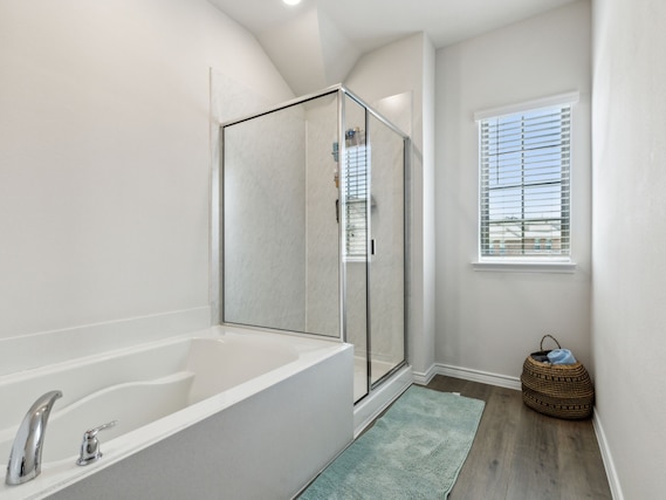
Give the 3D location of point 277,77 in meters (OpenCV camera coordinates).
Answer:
(-0.46, -1.42, 2.91)

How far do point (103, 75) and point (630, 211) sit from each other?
92.4 inches

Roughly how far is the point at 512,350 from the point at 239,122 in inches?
101

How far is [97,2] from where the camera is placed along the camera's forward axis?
169cm

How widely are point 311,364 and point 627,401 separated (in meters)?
1.19

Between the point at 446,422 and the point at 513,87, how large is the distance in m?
2.41

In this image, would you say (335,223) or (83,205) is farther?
(335,223)

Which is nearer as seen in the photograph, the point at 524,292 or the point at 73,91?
the point at 73,91

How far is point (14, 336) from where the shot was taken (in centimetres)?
141

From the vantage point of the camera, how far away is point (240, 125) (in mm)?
2395

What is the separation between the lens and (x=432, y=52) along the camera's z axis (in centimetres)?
295

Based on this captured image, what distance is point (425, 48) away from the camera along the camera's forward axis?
2785 mm

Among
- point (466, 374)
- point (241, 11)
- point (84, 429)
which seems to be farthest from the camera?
point (466, 374)

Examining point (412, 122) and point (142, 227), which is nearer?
point (142, 227)

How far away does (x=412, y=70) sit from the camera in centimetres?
280

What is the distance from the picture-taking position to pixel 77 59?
1610mm

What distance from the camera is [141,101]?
1.87 metres

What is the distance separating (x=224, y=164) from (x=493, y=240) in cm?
210

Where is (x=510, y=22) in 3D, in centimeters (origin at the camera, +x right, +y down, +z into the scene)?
(132, -169, 271)

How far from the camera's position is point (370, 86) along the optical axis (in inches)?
118

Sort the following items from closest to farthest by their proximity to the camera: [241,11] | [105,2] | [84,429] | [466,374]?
1. [84,429]
2. [105,2]
3. [241,11]
4. [466,374]

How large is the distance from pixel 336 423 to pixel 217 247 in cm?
129

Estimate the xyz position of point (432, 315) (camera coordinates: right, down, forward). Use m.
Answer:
(0.81, 0.54, 2.95)
